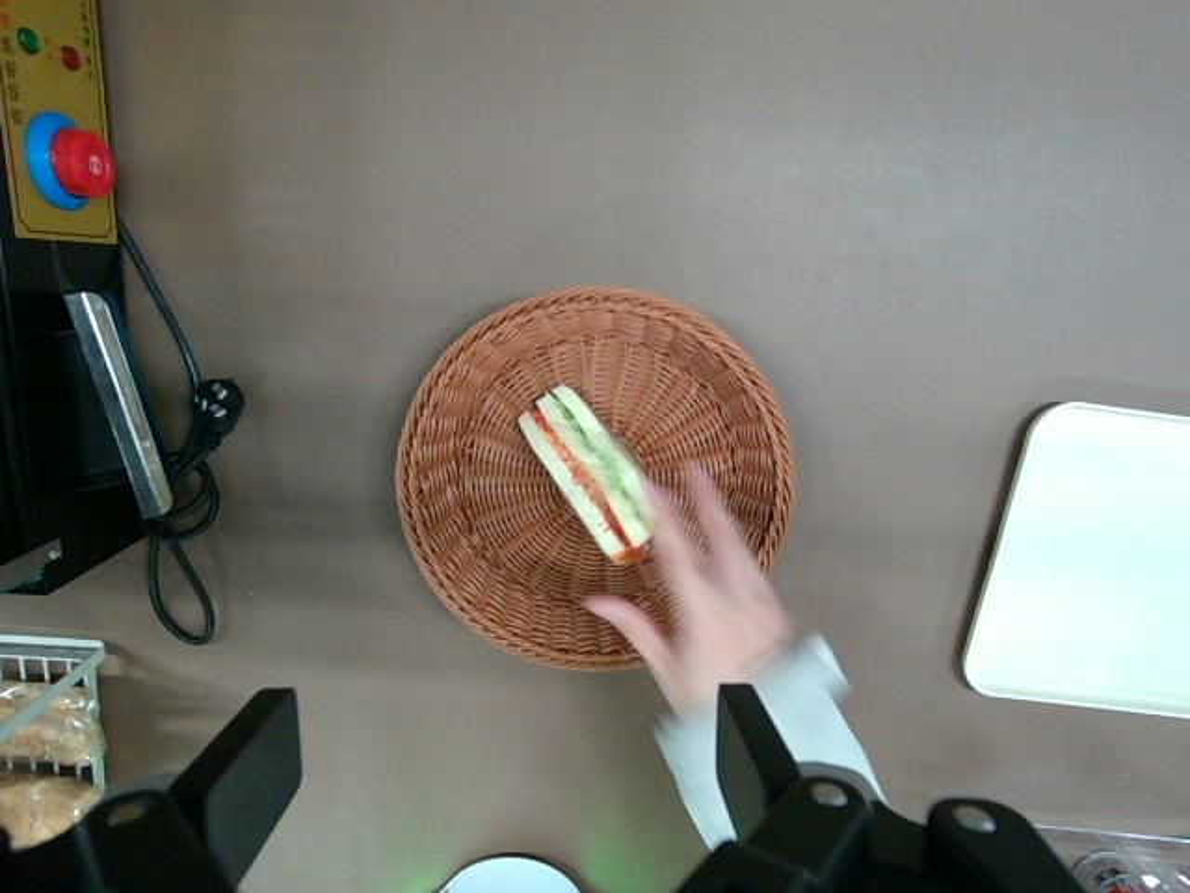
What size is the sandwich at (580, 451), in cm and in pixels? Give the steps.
Real size: about 13.9 cm
Endpoints: (541, 396), (648, 548)
Size in the image = sqrt((648 - 541)^2 + (548 - 396)^2) = 186 px
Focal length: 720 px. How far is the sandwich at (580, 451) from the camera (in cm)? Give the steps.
Distance from the camera = focal length * real size / size in the image = 720 * 13.9 / 186 = 53.8 cm
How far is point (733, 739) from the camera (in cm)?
13.0
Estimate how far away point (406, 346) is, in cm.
56.0
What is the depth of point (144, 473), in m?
0.485
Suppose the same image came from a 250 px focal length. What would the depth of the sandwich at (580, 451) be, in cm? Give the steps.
Distance from the camera = focal length * real size / size in the image = 250 * 13.9 / 186 = 18.7 cm
